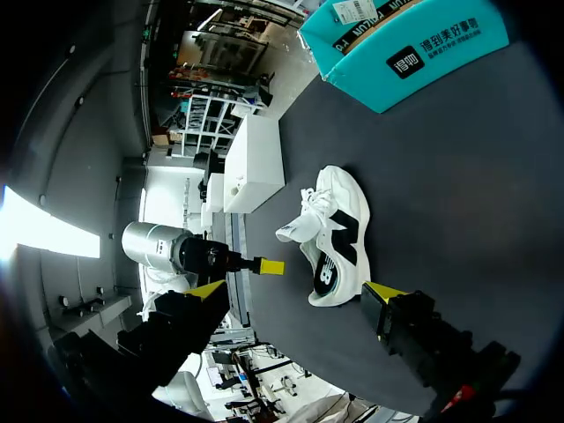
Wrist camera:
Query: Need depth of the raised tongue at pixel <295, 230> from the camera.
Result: 30.8 centimetres
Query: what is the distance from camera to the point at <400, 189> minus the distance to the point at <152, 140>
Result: -337.4 centimetres
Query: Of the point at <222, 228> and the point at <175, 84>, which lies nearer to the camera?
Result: The point at <222, 228>
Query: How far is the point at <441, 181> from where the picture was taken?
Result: 22.1 centimetres
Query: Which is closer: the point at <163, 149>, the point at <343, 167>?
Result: The point at <343, 167>
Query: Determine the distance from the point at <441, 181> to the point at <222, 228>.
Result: 170.0 centimetres
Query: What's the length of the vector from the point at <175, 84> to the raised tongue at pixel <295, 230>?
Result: 358.4 centimetres
